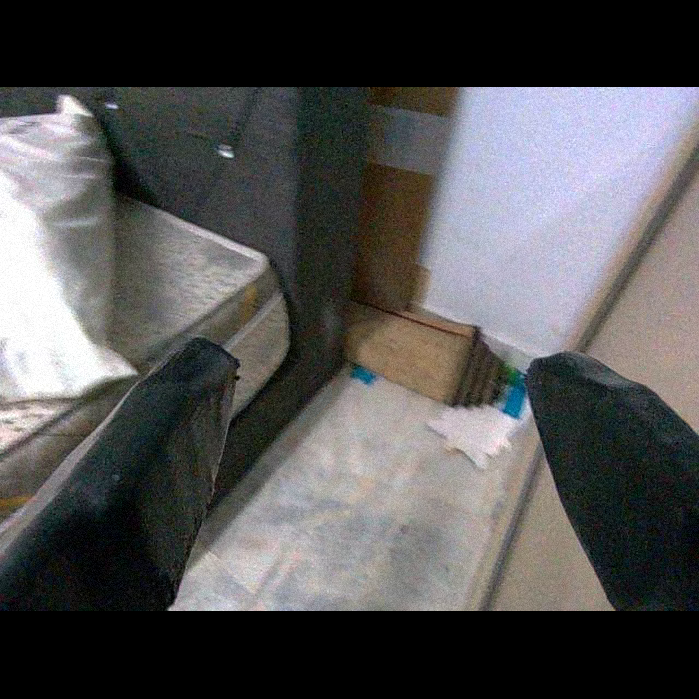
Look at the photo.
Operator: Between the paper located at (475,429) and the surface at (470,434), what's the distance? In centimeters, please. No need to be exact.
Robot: 2
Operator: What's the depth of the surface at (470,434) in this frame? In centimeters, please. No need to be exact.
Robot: 97
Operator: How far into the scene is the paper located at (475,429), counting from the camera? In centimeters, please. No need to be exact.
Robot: 97
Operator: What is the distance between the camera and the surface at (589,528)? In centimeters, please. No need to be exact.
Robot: 8
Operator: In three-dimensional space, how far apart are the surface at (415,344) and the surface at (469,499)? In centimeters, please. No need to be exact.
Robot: 37
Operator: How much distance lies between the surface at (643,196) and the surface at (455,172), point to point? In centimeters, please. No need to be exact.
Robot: 34
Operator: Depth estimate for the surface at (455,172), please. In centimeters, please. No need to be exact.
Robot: 92
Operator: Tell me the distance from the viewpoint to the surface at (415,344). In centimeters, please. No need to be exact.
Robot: 106
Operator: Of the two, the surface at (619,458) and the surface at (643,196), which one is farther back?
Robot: surface at (643,196)
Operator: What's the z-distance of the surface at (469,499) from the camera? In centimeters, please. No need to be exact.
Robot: 88
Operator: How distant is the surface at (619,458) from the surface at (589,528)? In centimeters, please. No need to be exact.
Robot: 2
